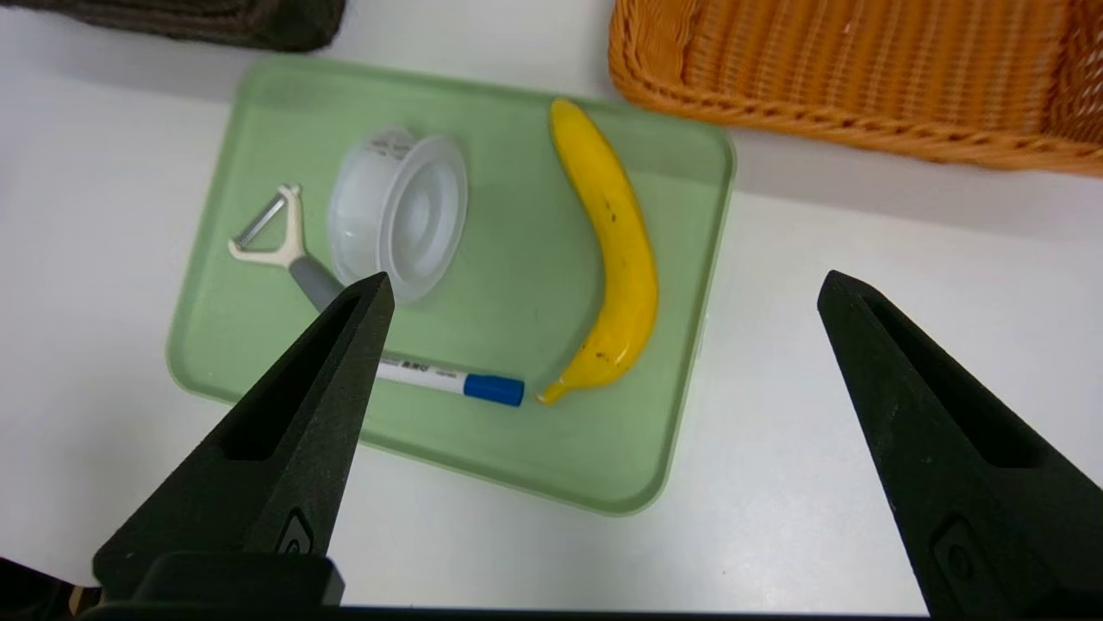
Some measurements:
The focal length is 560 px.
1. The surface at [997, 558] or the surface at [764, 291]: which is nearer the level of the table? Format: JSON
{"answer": "surface at [764, 291]"}
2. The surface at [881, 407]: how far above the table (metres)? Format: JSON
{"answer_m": 0.274}
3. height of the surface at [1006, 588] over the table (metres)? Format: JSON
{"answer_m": 0.301}
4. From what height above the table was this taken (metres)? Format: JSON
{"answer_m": 0.378}
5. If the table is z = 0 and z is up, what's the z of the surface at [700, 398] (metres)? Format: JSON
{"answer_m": 0.000}
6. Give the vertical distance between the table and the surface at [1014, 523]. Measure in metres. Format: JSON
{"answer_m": 0.303}
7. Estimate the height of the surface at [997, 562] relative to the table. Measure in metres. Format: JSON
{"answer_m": 0.300}
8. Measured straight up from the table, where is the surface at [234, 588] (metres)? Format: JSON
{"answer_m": 0.327}
